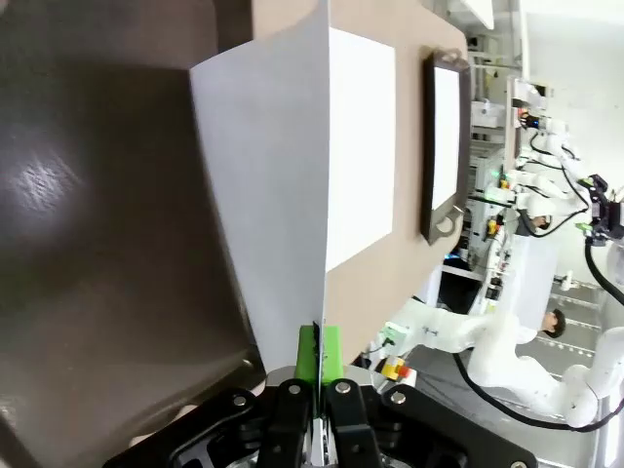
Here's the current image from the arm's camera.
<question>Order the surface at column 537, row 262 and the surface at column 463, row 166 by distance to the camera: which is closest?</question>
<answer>the surface at column 463, row 166</answer>
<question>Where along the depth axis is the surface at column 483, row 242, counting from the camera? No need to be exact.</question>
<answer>2374 mm</answer>
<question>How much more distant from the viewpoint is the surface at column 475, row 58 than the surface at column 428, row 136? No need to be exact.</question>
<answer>3253 mm</answer>
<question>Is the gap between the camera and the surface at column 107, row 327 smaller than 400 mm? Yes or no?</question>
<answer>yes</answer>
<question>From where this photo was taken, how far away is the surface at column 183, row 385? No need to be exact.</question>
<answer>296 mm</answer>
